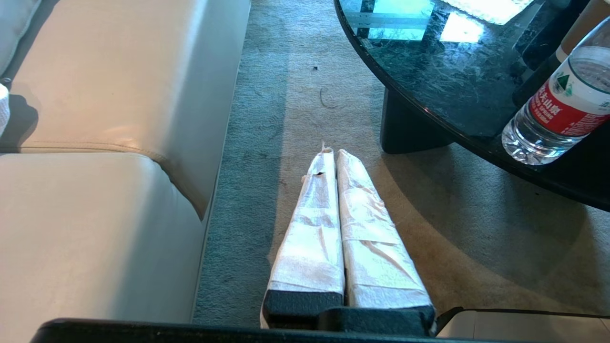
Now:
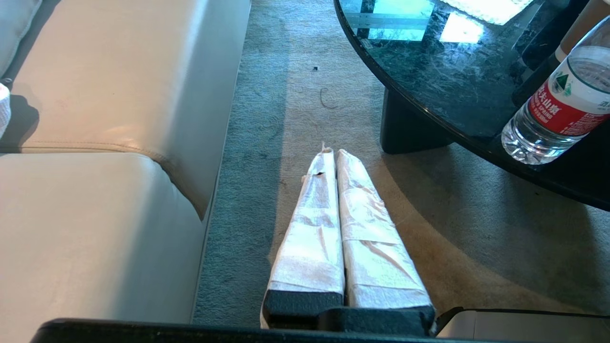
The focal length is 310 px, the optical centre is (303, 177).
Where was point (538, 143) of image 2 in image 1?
[539, 143]
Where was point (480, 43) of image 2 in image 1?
[481, 42]
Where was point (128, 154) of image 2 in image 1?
[127, 154]
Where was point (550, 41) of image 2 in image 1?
[550, 41]
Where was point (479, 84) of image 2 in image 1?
[479, 84]
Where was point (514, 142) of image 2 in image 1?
[515, 142]
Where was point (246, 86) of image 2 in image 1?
[246, 86]
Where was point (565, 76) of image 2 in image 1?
[566, 76]
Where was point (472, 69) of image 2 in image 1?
[472, 69]
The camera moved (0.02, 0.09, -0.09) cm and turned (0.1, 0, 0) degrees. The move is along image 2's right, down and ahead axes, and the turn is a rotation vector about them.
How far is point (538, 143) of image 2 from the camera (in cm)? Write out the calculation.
Match in image 1: (539, 143)
Lens distortion: small
With the camera's turn undone = (539, 143) rotated by (-0.1, 0, 0) degrees = (539, 144)
Shift in x = 539 - 538 = 1 px, too small to triangulate
Depth: about 33.7 cm
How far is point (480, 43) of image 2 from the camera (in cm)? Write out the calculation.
Match in image 1: (481, 42)
Lens distortion: small
With the camera's turn undone = (481, 42) rotated by (-0.1, 0, 0) degrees = (481, 43)
Shift in x = 481 - 480 = 1 px, too small to triangulate
Depth: about 48.3 cm
